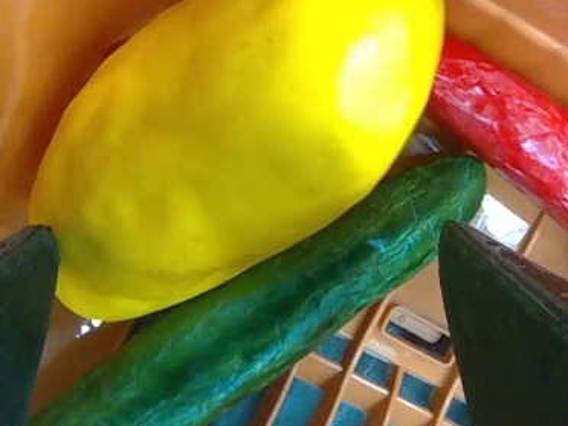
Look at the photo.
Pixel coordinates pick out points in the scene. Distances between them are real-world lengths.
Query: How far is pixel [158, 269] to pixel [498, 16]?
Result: 10.1 centimetres
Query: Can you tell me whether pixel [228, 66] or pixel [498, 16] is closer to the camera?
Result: Pixel [228, 66]
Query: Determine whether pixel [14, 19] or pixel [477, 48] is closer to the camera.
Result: Pixel [14, 19]
